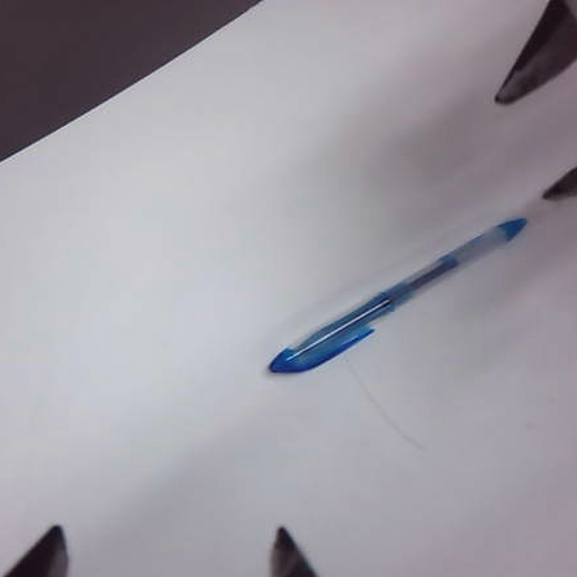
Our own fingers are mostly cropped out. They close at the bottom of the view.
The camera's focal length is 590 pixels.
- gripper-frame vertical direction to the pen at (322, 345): down
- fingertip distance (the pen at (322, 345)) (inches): 7.6
